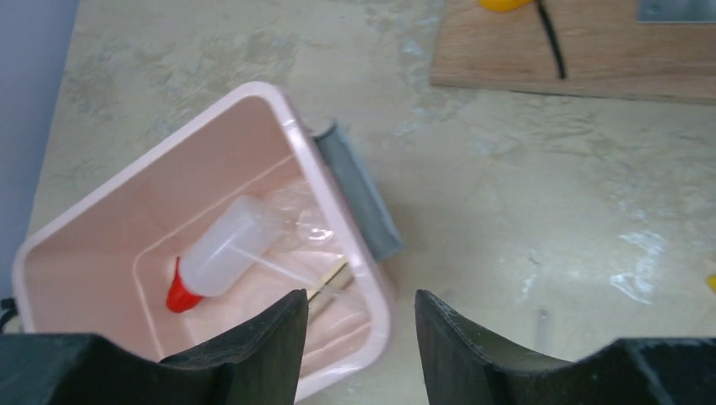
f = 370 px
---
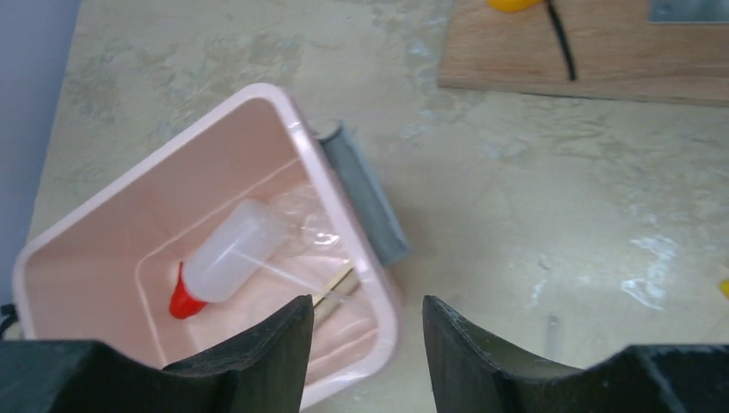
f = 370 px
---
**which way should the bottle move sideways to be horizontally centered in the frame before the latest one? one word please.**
Right

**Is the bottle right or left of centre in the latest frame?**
Left

